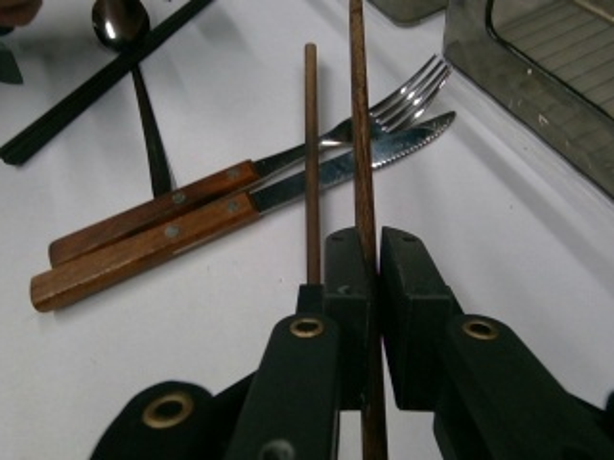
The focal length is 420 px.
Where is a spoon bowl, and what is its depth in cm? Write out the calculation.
Pixel: (118, 23)
Opposite edges: (93, 25), (148, 25)
Apparent size = 148 - 93 = 55 px
Real size ≈ 3.4 cm
Depth = focal length * real size / apparent size = 420 * 3.4 / 55 = 26.0 cm
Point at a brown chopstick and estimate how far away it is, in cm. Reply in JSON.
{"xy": [361, 135], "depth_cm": 13.2}
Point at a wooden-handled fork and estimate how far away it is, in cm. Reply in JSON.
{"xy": [210, 188], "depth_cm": 19.0}
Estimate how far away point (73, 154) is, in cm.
23.0
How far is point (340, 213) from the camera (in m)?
0.186
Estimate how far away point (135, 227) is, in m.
0.183
